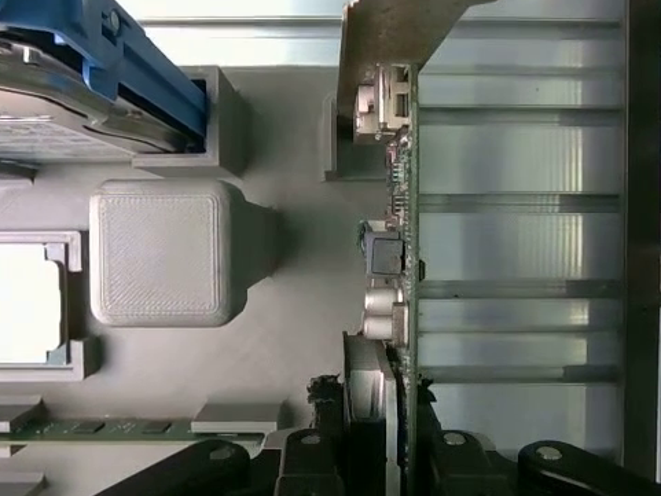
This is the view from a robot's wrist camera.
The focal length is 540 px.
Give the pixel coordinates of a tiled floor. not in view
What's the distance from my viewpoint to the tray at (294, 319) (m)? 0.246 m
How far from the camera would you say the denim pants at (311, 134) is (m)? no denim pants visible
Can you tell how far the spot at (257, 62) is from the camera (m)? 0.247 m
